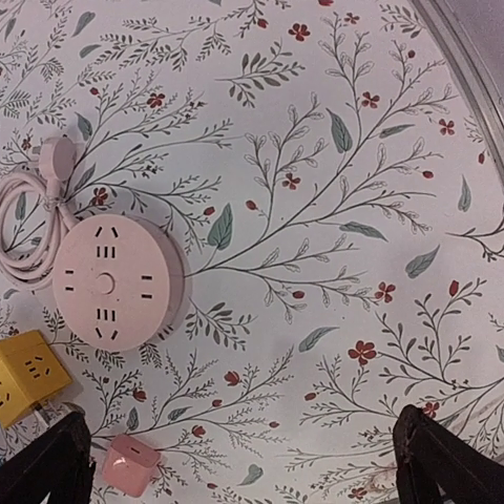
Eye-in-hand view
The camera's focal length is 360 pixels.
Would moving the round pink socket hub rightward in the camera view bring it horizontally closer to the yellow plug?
no
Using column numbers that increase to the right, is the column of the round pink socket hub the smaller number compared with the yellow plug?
no
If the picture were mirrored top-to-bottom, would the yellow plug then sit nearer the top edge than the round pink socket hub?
yes
